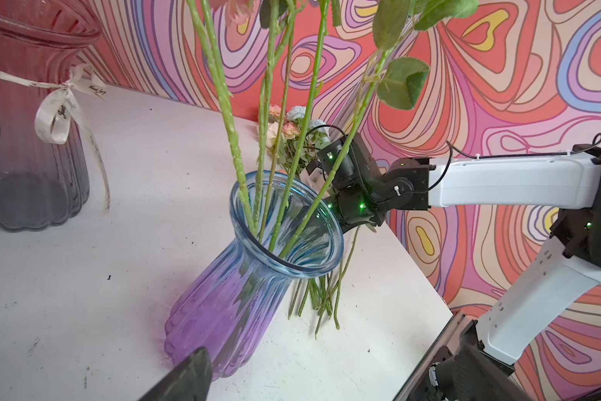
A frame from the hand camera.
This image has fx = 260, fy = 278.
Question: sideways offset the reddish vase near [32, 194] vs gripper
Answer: Left 0.298 m

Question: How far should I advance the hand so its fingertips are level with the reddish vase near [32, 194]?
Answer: About 0.180 m

